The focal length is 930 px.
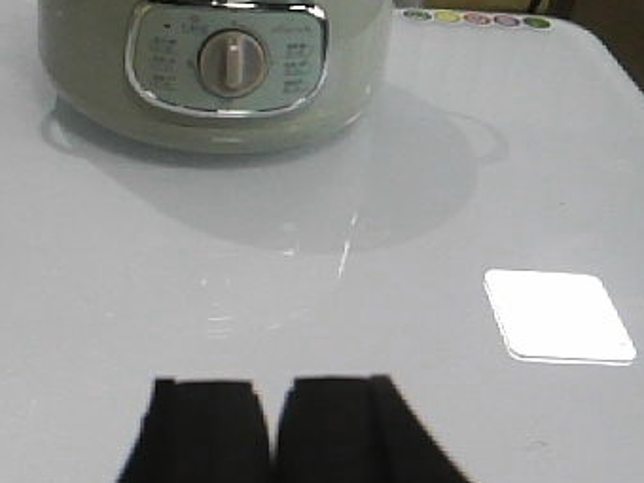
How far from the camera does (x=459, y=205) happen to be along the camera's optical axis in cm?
61.0

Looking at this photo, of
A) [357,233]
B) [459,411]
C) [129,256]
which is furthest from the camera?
[357,233]

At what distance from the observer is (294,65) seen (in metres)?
0.556

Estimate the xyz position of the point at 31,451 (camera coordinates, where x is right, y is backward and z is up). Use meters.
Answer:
(-0.126, -0.404, -0.091)

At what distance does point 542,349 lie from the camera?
508mm

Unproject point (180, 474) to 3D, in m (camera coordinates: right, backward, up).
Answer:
(-0.015, -0.098, -0.024)

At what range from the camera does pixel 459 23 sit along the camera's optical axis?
85.4cm

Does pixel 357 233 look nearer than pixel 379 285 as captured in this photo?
No

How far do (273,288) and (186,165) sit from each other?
134mm

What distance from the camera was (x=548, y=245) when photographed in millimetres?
588

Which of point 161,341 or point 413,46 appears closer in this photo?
point 161,341

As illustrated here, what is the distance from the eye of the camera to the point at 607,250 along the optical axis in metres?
0.590

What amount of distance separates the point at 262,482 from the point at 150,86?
47.3 cm

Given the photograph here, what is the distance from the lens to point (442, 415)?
458mm

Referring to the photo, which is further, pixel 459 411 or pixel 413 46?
pixel 413 46

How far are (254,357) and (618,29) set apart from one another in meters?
1.310

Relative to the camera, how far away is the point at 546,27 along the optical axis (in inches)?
34.28

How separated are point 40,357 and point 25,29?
38.2 cm

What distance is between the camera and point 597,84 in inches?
30.91

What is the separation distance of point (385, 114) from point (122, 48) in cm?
22.6

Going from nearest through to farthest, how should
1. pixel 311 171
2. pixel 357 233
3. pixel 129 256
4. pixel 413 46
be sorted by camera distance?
pixel 129 256, pixel 357 233, pixel 311 171, pixel 413 46

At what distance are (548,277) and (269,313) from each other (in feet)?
0.568

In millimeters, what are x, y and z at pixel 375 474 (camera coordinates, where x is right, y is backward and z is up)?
(6, -101, -25)
